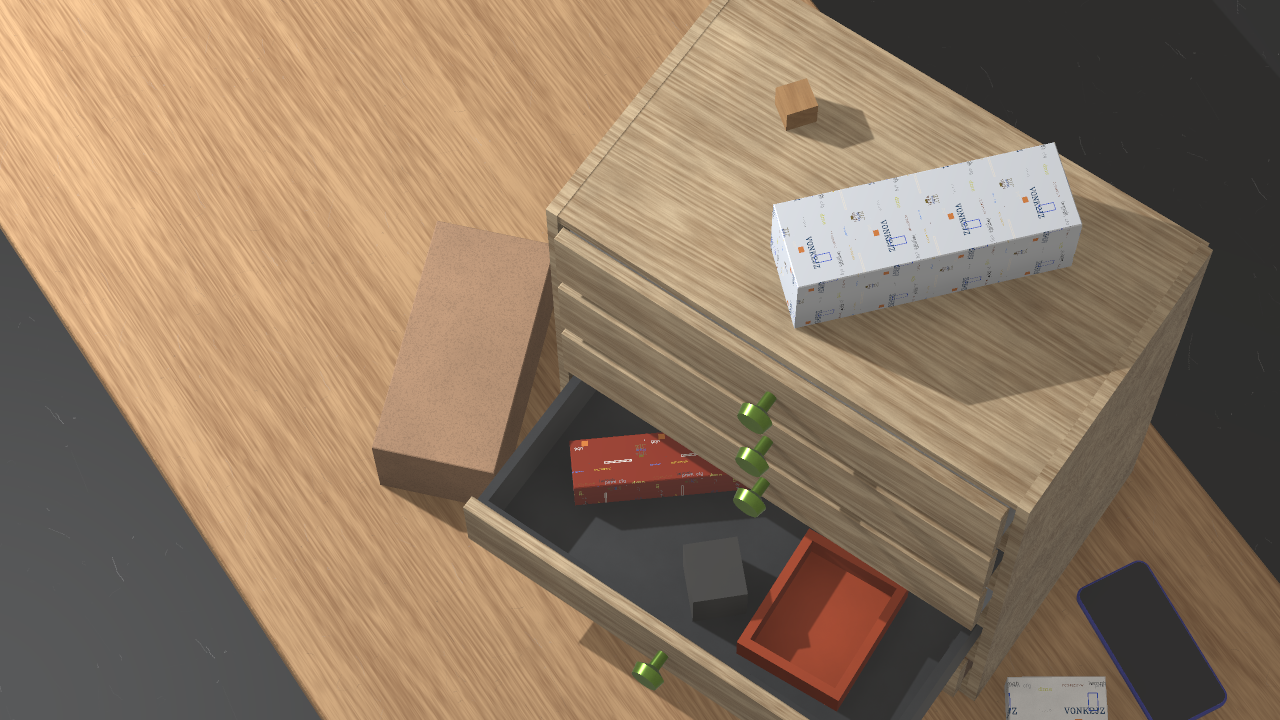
Measured in 3D, the distance from the phone at (1151,645) to the point at (841,712) is 0.30 m.
Measured in 3D, the distance from the point at (1025,149) to the box at (465,363) is 0.61 m.
Measured in 3D, the distance from the tray at (821,620) to the point at (862,538) is 0.13 m.
Measured in 3D, the distance from the point at (895,367) to the point at (1258,580) is 0.56 m.
Measured in 3D, the distance from the point at (553,536) to the point at (1019,573) is 0.42 m.
Looking through the camera, the phone at (1151,645) is about 2.64 m away.
In this image, the depth of the tray at (821,620) is roughly 2.55 m.
